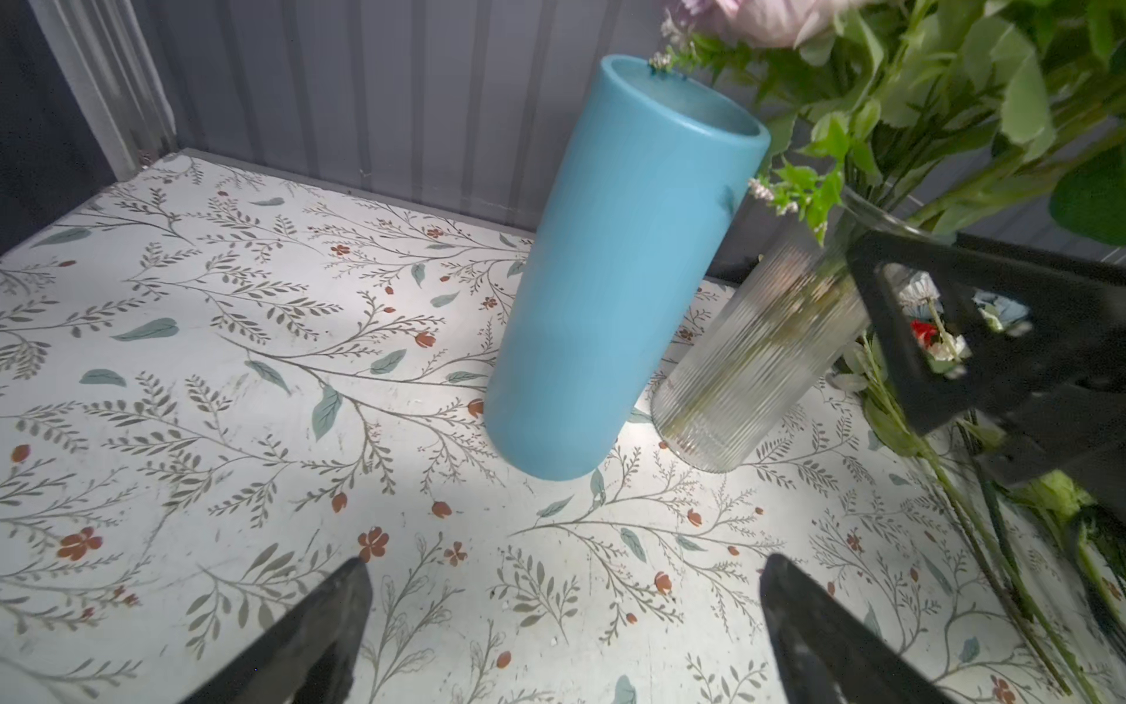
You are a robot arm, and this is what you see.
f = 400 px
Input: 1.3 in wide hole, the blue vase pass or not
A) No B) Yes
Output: A
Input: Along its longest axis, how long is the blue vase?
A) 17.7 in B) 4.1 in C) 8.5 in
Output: C
